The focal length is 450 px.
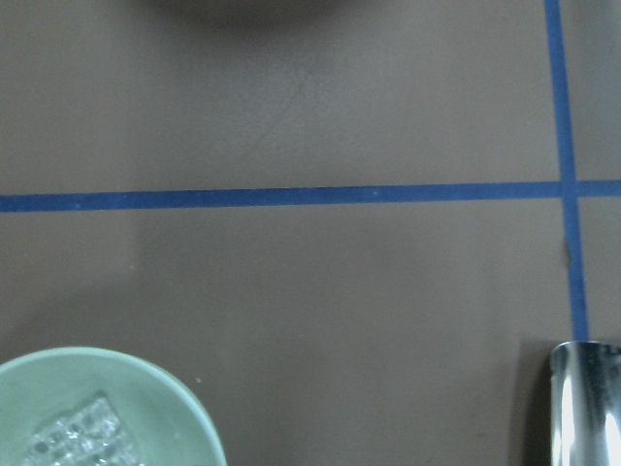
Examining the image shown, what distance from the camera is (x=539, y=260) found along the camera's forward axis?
299 millimetres

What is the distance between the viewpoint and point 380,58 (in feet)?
0.975

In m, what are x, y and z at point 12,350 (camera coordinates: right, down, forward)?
(-0.170, 0.068, 0.254)

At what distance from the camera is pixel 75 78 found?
27.2 cm

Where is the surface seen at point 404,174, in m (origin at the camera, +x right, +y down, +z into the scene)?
(0.060, -0.037, 0.292)

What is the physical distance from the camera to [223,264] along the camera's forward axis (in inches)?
10.76

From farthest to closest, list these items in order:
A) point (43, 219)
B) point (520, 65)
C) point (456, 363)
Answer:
point (520, 65), point (456, 363), point (43, 219)

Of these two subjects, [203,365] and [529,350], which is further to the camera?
[529,350]

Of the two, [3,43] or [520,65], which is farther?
[520,65]

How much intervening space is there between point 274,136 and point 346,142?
4.7 cm

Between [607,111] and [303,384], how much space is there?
282 mm

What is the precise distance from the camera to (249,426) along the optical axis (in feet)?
0.876

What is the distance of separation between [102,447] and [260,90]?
0.751 feet

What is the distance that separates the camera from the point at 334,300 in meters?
0.280

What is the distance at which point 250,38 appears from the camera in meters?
0.288

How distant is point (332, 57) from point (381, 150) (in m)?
0.069

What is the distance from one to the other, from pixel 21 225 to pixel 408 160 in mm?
238

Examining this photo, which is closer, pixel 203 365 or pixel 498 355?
pixel 203 365

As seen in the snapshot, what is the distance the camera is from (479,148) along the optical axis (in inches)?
11.83

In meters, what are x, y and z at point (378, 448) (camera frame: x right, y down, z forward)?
(0.041, 0.133, 0.275)

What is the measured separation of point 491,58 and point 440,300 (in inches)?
6.65

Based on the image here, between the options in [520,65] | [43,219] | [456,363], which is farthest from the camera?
[520,65]

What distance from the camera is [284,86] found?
0.288 meters
